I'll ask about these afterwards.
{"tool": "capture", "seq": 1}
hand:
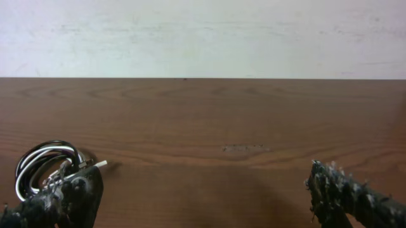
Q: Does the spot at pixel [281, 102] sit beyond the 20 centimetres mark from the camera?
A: Yes.
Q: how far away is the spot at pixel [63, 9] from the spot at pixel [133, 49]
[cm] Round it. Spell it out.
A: Twenty centimetres.
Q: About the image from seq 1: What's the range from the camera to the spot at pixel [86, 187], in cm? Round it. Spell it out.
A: Eight centimetres.
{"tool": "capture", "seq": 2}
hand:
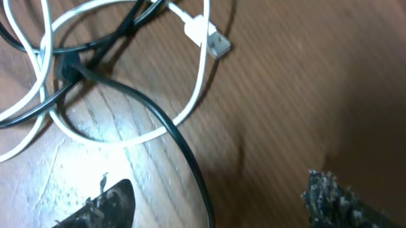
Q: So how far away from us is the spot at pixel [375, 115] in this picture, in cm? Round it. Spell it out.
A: Thirteen centimetres.
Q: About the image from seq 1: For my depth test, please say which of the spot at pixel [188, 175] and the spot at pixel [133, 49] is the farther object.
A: The spot at pixel [133, 49].
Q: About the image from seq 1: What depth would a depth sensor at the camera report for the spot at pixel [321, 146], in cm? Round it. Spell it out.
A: Thirty-five centimetres.
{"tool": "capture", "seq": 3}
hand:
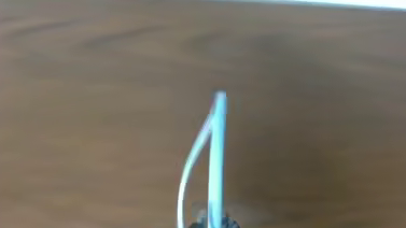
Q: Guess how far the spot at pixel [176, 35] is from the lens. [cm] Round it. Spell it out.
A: Forty-six centimetres.
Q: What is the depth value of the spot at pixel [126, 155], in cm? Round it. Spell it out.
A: Thirty-seven centimetres.
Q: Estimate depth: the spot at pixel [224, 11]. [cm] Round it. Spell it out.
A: Forty-nine centimetres.
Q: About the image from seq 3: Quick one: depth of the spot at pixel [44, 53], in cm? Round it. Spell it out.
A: Forty-five centimetres.
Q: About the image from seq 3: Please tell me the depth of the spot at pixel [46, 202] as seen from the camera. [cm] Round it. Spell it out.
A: Thirty-four centimetres.
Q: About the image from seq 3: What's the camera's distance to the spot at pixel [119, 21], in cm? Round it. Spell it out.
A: Forty-eight centimetres.
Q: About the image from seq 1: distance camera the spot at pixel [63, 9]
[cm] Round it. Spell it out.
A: Fifty-three centimetres.
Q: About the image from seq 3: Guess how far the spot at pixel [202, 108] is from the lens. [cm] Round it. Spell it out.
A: Forty-one centimetres.
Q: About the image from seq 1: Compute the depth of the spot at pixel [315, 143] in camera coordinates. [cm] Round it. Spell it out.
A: Thirty-six centimetres.
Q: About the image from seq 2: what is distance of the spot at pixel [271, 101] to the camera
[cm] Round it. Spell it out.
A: Fourteen centimetres.
